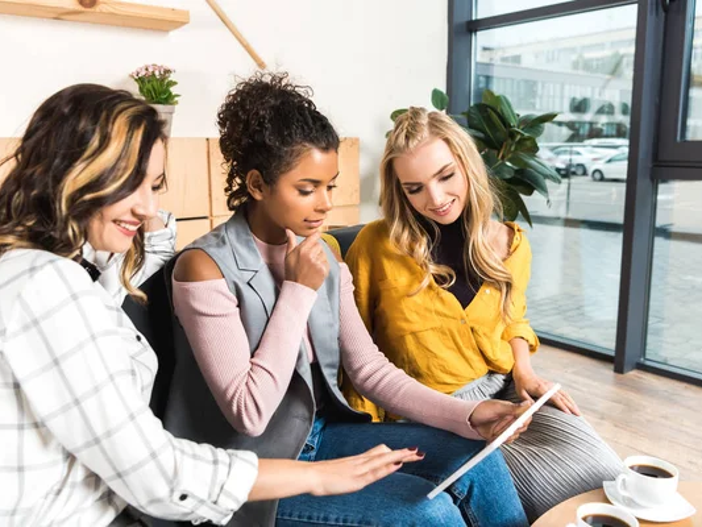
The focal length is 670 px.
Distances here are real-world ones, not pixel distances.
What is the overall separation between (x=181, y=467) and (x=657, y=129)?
2762 millimetres

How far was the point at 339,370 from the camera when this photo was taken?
1.48m

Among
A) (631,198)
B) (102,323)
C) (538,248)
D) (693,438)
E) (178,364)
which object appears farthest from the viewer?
(538,248)

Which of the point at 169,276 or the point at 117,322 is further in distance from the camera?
the point at 169,276

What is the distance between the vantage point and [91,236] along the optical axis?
0.89 meters

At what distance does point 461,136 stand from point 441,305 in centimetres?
42

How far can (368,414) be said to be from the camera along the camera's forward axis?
4.45 feet

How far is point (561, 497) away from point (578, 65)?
2.57 metres

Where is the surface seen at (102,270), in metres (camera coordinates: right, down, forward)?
(-0.41, 0.01, 1.11)

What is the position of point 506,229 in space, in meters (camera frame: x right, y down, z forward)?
(0.42, -0.09, 1.78)

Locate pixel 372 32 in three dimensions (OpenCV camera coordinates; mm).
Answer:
(110, -1206, 3483)

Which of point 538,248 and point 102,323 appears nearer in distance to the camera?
point 102,323

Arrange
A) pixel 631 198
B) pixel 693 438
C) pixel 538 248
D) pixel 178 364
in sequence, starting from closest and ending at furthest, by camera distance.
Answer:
pixel 178 364
pixel 693 438
pixel 631 198
pixel 538 248

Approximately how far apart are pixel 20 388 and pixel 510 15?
11.1 ft

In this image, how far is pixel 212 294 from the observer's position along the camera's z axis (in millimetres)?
1129

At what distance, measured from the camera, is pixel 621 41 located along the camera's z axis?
3.10 m

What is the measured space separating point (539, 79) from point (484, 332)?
231 cm

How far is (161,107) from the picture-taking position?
8.29ft

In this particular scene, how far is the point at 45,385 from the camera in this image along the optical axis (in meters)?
0.75

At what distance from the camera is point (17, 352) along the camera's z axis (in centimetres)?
74

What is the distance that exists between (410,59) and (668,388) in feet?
6.94

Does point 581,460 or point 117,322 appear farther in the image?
point 581,460

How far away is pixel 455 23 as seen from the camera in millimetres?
3757
